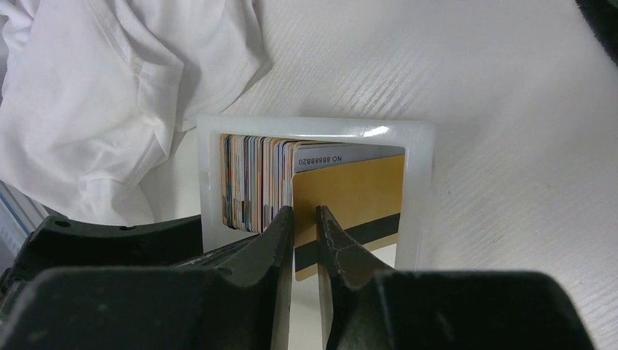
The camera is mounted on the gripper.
Which sits in front relative to the camera, the spot at pixel (568, 66) or the spot at pixel (477, 262)? Answer: the spot at pixel (568, 66)
How far is the spot at pixel (493, 52) located from the spot at pixel (462, 176) in cm? Answer: 7.0cm
How much is the distance from the spot at pixel (477, 262) to the spot at pixel (280, 138) in cm? Answer: 14.4cm
So how far away from us is the spot at pixel (105, 187) in this picture in cm? Answer: 26.0cm
Looking at this photo, would you say the spot at pixel (462, 176) is nearer to the camera than the spot at pixel (280, 138)? Write 1 for yes and 0 for no. Answer: 0
Along the viewing direction, how far away is the spot at pixel (493, 52) in cm? Answer: 17.0cm
What depth would a depth sensor at the camera report for the spot at pixel (25, 267) in cm? Answer: 15.0cm
